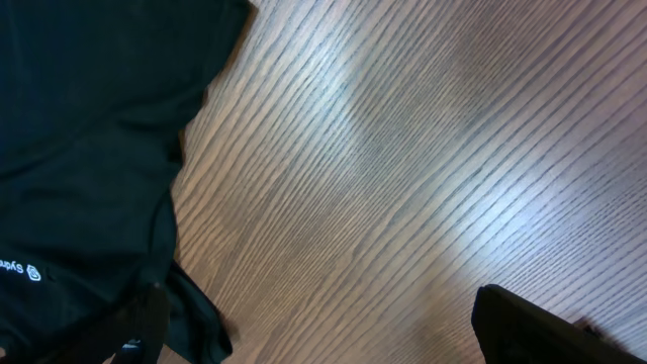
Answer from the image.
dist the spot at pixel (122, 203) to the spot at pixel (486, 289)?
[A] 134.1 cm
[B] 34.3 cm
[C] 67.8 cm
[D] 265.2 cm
B
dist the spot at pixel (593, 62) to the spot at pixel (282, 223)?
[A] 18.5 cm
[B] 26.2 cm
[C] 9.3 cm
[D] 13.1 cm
B
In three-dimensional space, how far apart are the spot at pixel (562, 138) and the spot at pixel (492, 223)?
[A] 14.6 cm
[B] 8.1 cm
B
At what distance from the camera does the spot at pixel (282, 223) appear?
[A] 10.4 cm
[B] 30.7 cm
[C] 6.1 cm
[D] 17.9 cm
B
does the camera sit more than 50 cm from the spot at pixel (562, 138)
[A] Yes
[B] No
B
